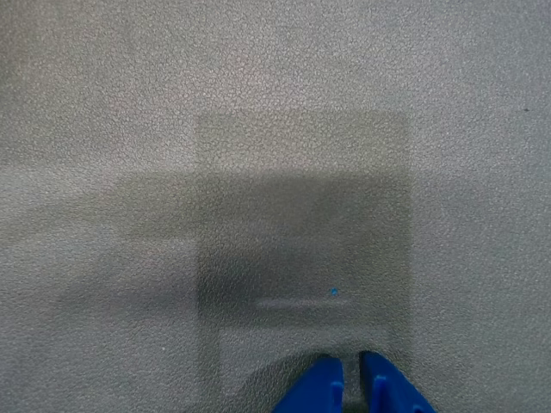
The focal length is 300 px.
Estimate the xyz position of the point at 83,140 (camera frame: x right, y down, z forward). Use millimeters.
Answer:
(-47, -17, 75)

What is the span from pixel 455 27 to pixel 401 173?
0.04 meters

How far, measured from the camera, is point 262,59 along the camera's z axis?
0.246 feet

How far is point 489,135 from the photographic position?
77 mm

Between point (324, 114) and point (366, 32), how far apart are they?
0.90 inches

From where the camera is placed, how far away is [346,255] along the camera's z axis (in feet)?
0.26

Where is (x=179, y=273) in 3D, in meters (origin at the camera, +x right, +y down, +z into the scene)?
(-0.024, 0.016, 0.077)

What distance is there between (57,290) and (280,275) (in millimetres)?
57

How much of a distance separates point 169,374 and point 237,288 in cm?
2.8

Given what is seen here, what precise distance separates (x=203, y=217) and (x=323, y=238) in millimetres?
31

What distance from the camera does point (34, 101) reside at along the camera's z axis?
0.242 ft

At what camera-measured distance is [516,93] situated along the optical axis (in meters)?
0.08

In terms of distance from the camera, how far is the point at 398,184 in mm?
77

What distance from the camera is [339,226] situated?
0.08 metres

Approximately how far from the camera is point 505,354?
0.263ft

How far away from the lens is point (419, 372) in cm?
8.0

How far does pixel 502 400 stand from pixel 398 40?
10.1 centimetres

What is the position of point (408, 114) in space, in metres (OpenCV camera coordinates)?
(0.034, -0.024, 0.076)
